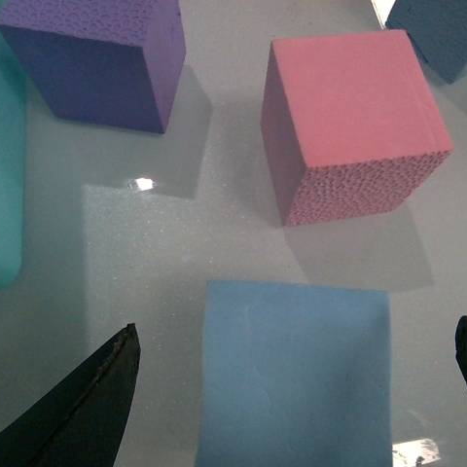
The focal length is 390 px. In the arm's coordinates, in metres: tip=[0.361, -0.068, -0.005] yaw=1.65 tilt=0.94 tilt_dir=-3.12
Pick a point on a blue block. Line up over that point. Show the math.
Blue block: pixel (295, 375)
Spot straight below the gripper: (277, 330)
Gap right in the picture ~ 0.005 m
Gap up in the picture ~ -0.012 m
Picture right, in the arm's axes = (cos(yaw), sin(yaw)) = (cos(1.65), sin(1.65)) = (-0.079, 0.997)
Picture up, in the arm's axes = (-sin(yaw), cos(yaw)) = (-0.997, -0.079)
Move = gap right * picture right + gap up * picture up = 0.005 * (-0.079, 0.997) + (-0.012) * (-0.997, -0.079) = (0.012, 0.006) m
New position = tip + move = (0.361, -0.068) + (0.012, 0.006) = (0.373, -0.062) m
Distance to move = sqrt(0.012**2 + 0.006**2) = 0.013 m
Lined up before the move (within 0.02 m)? 0.013 < 0.02, so yes
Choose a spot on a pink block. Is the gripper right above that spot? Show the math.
Pink block: pixel (354, 117)
Spot straight below the gripper: (277, 330)
Gap right in the picture ~ 0.030 m
Gap up in the picture ~ 0.078 m
Picture right, in the arm's axes = (cos(yaw), sin(yaw)) = (cos(1.65), sin(1.65)) = (-0.079, 0.997)
Picture up, in the arm's axes = (-sin(yaw), cos(yaw)) = (-0.997, -0.079)
Move = gap right * picture right + gap up * picture up = 0.030 * (-0.079, 0.997) + 0.078 * (-0.997, -0.079) = (-0.080, 0.024) m
New position = tip + move = (0.361, -0.068) + (-0.080, 0.024) = (0.281, -0.044) m
Distance to move = sqrt((-0.080)**2 + 0.024**2) = 0.084 m
Lined up (within 0.02 m)? 0.084 >= 0.02, so no
